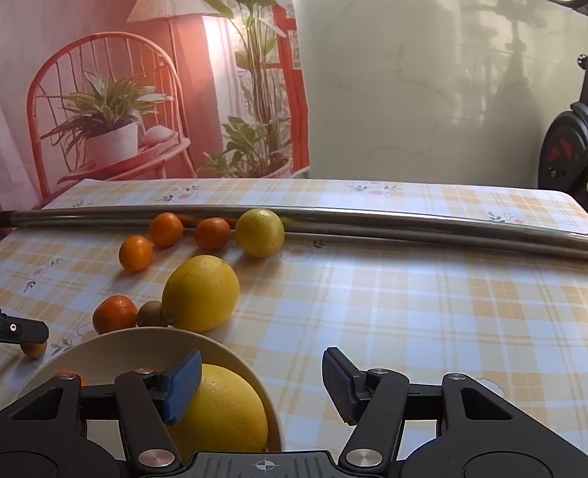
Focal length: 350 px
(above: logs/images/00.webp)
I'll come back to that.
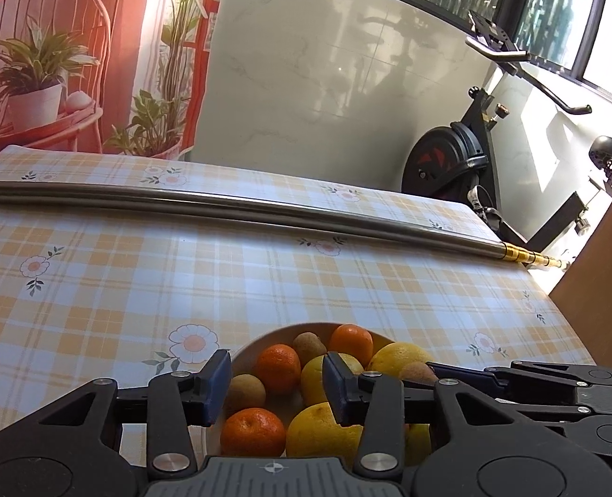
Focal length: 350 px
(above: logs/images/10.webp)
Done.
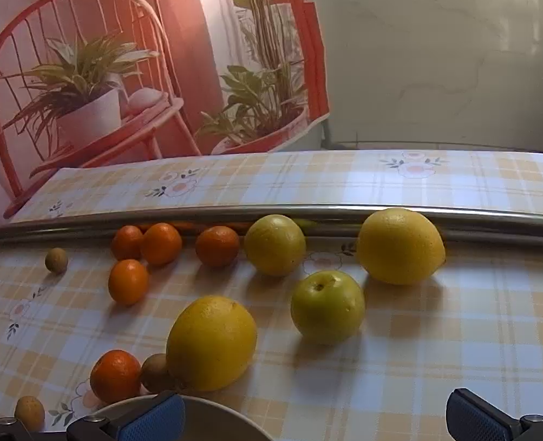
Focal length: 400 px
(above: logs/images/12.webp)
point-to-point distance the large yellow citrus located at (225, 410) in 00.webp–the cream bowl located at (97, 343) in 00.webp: 13.2 centimeters.
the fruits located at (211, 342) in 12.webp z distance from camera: 22.3 centimeters.
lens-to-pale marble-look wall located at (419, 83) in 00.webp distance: 120.6 centimeters.
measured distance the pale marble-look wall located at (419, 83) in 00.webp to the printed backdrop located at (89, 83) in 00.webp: 111.6 centimeters.
